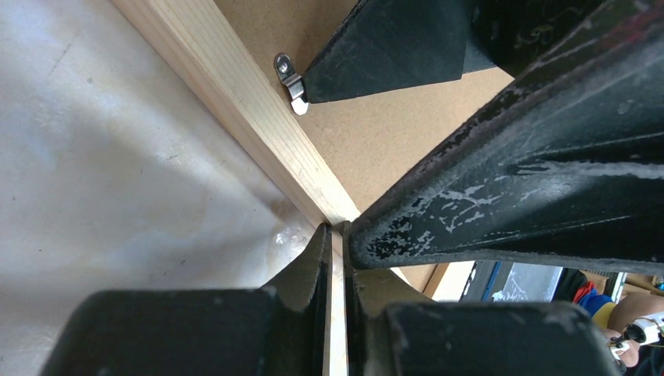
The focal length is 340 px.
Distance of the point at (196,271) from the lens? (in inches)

I'd say 4.9 in.

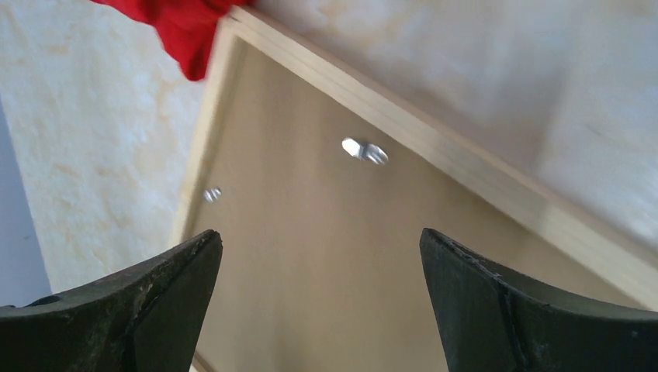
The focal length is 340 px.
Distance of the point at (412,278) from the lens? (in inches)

I'd say 7.9 in.

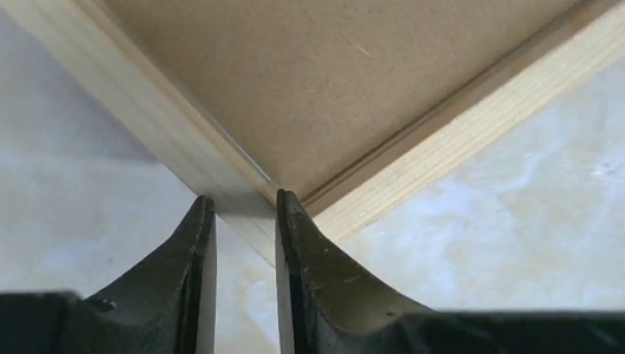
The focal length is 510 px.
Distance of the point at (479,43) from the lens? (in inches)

I'd say 5.9 in.

